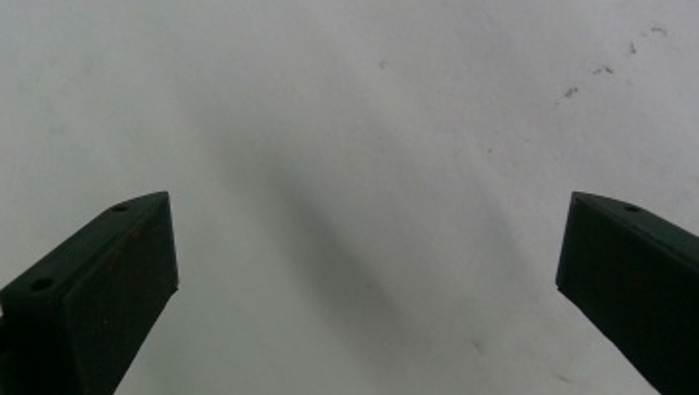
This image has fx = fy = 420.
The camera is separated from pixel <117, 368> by 6.9 centimeters.
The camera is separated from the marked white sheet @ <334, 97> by 13.6 centimeters.
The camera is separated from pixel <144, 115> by 13.9 centimeters.
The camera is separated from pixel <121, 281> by 6.9 centimeters.
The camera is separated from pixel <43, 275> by 5.8 centimeters.
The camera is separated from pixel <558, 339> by 13.8 centimeters.
